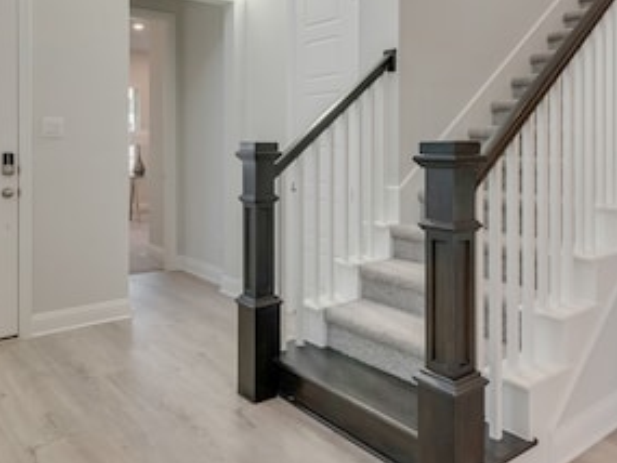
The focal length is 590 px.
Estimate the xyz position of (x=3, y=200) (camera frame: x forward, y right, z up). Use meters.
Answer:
(3.33, -1.73, 0.20)

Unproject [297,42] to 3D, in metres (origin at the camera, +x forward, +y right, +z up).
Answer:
(3.77, -0.07, 1.26)

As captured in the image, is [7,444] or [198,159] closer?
[7,444]

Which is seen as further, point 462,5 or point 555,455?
point 462,5

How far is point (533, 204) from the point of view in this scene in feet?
6.78

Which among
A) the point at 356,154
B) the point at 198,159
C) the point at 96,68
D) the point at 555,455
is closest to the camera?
the point at 555,455

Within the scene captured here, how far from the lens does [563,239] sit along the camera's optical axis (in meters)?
2.22

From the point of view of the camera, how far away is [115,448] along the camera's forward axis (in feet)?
7.66

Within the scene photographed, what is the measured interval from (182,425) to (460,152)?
159 centimetres

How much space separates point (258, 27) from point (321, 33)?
69 centimetres

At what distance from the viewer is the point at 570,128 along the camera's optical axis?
7.07 feet

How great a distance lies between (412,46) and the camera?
121 inches

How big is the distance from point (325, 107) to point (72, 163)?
158cm

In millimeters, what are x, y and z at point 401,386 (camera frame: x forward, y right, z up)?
(2467, 365, -589)

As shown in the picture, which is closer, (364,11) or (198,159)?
(364,11)

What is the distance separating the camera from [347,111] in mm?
2941

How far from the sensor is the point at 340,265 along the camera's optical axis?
2983mm

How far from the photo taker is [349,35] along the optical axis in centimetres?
334

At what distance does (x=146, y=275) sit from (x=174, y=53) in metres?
1.92

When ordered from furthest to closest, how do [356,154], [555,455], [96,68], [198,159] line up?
1. [198,159]
2. [96,68]
3. [356,154]
4. [555,455]

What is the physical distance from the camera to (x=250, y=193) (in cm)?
259

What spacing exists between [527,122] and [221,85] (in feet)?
9.80

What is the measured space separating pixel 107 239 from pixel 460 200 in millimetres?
2672
